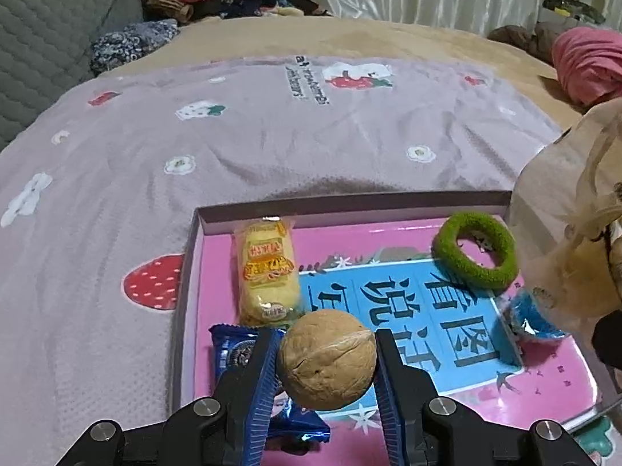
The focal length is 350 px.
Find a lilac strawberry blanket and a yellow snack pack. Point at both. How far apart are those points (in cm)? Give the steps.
Lilac strawberry blanket: pixel (23, 270), depth ≈ 24.2 cm
Yellow snack pack: pixel (268, 272), depth ≈ 23.7 cm
Gap in the image plane ≈ 24.7 cm
Depth gap = 24.2 - 23.7 = 0.5 cm
Distance = sqrt(gap in the image plane^2 + depth gap^2) = sqrt(24.7^2 + 0.5^2) = 24.7 cm
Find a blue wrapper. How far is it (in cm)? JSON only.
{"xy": [233, 342], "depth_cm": 20.4}
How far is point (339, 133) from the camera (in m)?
0.413
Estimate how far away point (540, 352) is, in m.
0.225
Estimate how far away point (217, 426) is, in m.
0.074
